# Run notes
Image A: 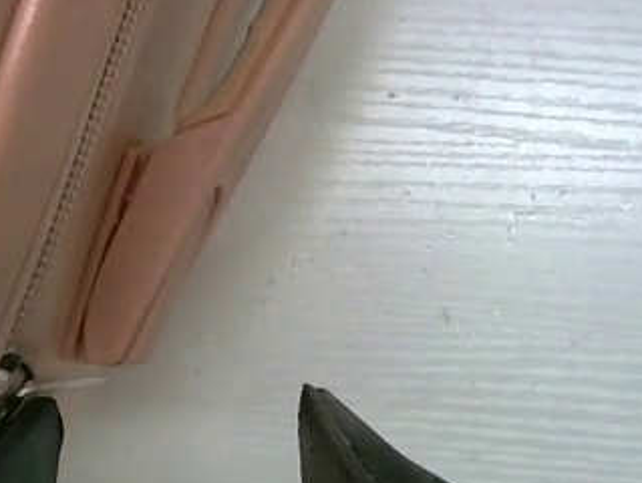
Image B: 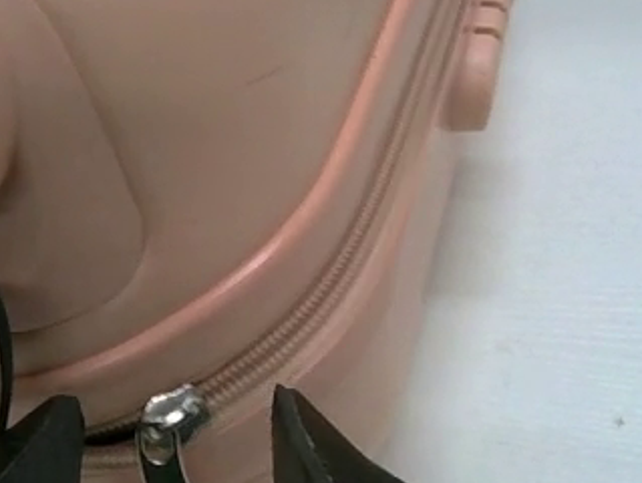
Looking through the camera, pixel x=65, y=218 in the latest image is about thirteen centimetres away.
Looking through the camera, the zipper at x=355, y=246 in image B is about nineteen centimetres away.
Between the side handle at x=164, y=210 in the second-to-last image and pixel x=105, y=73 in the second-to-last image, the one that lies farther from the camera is the side handle at x=164, y=210 in the second-to-last image.
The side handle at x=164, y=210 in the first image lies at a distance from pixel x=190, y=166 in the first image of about one centimetre.
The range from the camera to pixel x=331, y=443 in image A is eleven centimetres.
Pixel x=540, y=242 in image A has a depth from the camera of twenty-three centimetres.
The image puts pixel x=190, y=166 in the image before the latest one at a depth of fifteen centimetres.
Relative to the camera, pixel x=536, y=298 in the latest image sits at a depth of thirty-two centimetres.
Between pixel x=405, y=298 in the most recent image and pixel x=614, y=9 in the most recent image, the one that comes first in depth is pixel x=405, y=298 in the most recent image.
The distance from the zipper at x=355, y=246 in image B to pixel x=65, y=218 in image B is eight centimetres.
